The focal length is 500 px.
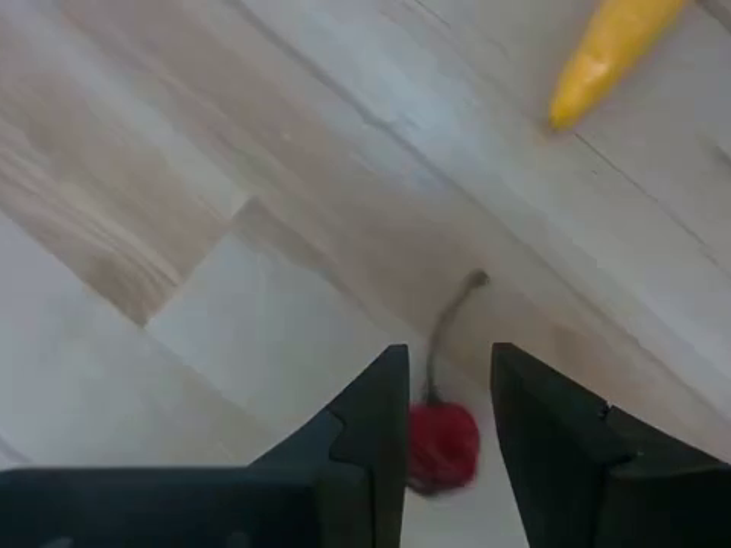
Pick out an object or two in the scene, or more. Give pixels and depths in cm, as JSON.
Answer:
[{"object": "pale wood-grain tabletop", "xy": [96, 229], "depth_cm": 12.8}, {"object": "smooth yellow pepper", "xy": [614, 49], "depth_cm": 11.0}, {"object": "glossy red cherry", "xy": [442, 446], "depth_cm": 11.5}]

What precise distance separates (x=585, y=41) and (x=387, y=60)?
0.047m

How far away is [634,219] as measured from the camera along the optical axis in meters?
0.121

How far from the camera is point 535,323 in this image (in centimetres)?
12.3

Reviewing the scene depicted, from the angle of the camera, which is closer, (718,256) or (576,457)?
(576,457)

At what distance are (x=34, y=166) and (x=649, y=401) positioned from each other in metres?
0.166

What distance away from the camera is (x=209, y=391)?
0.416 feet

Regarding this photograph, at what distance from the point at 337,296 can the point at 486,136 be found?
5.5 centimetres

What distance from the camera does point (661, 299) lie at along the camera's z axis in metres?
0.121

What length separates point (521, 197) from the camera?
12.3 cm

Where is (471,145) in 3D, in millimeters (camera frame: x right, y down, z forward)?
(27, -32, 123)

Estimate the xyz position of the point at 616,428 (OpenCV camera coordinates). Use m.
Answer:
(0.034, 0.021, 0.064)

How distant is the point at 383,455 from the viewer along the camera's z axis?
64mm

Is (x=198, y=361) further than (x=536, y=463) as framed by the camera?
Yes

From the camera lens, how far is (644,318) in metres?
0.121

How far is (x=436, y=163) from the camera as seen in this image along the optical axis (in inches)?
4.86

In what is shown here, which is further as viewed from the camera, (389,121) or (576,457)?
(389,121)

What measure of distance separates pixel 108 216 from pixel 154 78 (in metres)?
0.036
